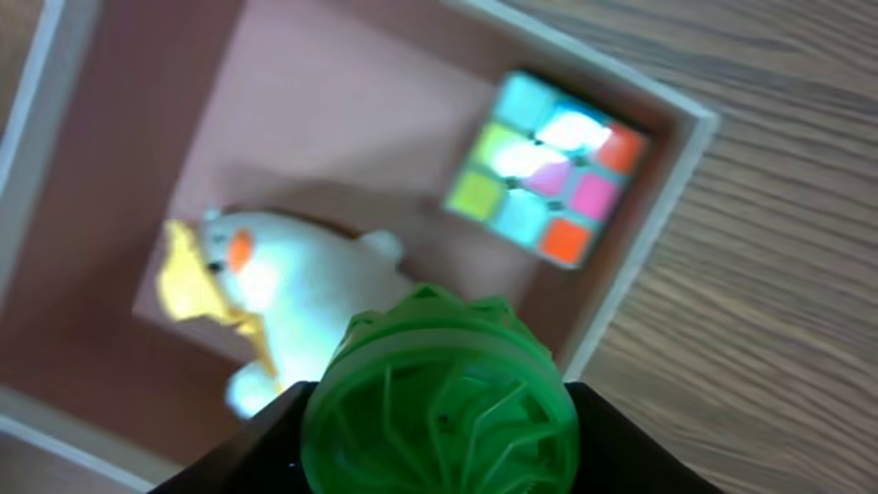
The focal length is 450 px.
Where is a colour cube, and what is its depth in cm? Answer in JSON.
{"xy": [543, 179], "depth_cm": 17.3}
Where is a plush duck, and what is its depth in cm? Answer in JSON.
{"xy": [266, 273], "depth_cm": 18.5}
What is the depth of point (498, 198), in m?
0.18
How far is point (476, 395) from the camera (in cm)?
8.1
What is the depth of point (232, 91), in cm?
22.4
